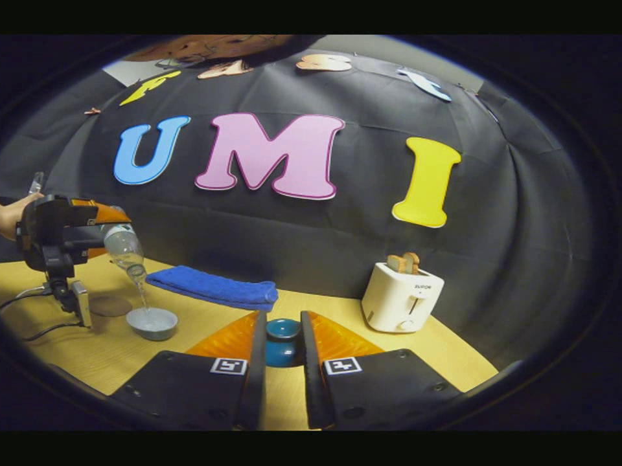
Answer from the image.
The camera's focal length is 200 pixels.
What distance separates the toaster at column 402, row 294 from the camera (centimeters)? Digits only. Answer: 32.0
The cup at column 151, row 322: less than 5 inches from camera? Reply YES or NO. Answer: NO
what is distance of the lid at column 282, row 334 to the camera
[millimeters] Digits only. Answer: 110
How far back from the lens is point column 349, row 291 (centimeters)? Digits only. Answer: 52.6
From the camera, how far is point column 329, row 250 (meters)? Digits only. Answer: 0.500
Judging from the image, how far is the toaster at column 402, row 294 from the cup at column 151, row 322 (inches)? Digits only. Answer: 17.5
